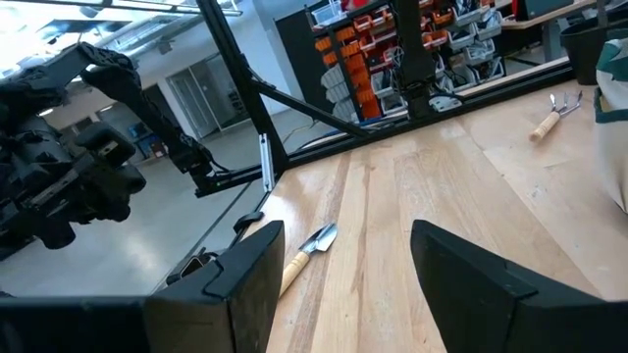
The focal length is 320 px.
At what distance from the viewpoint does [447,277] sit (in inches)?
3.19

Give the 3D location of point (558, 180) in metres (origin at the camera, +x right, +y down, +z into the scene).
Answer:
(0.287, 0.004, 0.370)

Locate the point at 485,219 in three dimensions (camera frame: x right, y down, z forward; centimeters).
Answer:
(19.3, 4.7, 36.0)

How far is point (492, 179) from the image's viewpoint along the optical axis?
16.68 inches

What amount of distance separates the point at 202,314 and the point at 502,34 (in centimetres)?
263.2

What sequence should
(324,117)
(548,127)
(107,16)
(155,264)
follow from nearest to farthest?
(548,127)
(324,117)
(155,264)
(107,16)

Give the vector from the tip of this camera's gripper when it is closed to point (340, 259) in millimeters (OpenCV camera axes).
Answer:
(20, 85, 291)

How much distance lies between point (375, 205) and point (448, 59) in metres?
2.082

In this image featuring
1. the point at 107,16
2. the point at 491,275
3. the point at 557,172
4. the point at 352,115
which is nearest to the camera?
the point at 491,275

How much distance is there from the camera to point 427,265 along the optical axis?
9.2 centimetres

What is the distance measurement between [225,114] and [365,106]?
286.3 cm

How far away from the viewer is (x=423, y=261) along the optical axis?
0.313 ft

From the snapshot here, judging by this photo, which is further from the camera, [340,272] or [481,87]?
[481,87]

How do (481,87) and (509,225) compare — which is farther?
(481,87)

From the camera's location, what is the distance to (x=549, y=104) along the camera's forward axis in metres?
0.567

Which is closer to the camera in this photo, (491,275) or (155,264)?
(491,275)

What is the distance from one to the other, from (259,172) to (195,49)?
181.96 inches

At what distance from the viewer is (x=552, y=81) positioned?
0.634 meters

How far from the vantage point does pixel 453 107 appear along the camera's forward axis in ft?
2.274

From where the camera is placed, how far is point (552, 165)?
0.401 meters

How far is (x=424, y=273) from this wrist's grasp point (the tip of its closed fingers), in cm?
2.8

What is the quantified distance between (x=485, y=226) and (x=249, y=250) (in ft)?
1.117

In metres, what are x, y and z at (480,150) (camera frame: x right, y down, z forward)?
(0.268, -0.044, 0.514)

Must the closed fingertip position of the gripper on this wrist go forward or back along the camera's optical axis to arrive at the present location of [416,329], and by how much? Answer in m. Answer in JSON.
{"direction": "forward", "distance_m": 0.162}

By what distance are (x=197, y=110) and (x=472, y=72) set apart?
398.8cm

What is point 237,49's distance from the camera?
0.725 m

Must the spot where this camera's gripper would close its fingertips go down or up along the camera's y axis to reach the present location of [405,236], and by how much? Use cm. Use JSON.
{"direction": "down", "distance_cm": 5.4}
